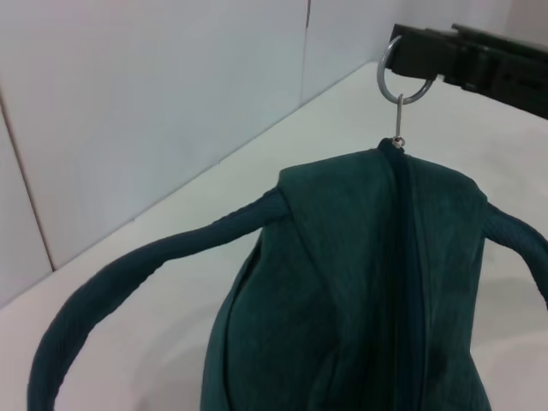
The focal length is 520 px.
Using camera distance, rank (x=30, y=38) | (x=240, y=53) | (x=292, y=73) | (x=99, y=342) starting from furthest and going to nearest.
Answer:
(x=292, y=73), (x=240, y=53), (x=99, y=342), (x=30, y=38)

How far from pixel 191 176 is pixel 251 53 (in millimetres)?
147

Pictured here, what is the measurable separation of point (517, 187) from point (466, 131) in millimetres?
121

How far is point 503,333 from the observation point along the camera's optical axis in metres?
0.44

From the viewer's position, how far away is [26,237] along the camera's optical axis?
42.0 centimetres

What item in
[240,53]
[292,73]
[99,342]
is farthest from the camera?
[292,73]

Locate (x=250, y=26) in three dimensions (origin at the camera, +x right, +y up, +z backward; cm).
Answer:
(-1.8, 18.7, -53.8)

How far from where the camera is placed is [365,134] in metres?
0.67

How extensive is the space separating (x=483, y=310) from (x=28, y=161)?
38.9 cm

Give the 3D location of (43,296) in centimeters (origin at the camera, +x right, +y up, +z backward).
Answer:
(-18.8, -7.5, -44.1)

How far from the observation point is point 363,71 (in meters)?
0.80

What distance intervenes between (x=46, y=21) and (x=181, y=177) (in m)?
0.23

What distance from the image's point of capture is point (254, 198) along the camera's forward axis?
0.56 metres

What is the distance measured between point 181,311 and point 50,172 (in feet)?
0.50

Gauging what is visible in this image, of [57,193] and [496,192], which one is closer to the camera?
[57,193]

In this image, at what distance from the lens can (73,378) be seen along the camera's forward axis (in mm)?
384

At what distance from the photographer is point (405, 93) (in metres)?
0.76

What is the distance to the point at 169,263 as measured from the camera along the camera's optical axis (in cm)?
47.8

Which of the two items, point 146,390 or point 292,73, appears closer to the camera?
point 146,390

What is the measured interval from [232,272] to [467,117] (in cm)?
42.7

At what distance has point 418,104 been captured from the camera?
73.6cm

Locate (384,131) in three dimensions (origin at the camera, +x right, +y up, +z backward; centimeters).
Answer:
(15.1, 9.9, -67.8)
